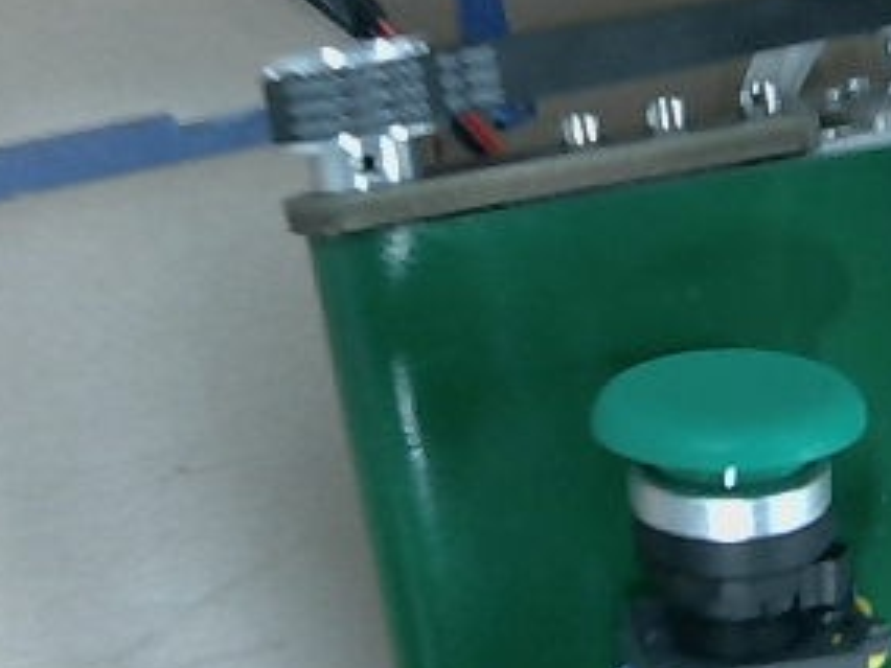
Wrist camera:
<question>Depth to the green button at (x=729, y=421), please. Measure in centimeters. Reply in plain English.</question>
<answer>From the lens, the green button at (x=729, y=421) is about 20.9 cm away.</answer>
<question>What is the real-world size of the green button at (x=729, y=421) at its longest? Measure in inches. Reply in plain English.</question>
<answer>Lengthwise, the green button at (x=729, y=421) comes in at around 1.6 in.</answer>
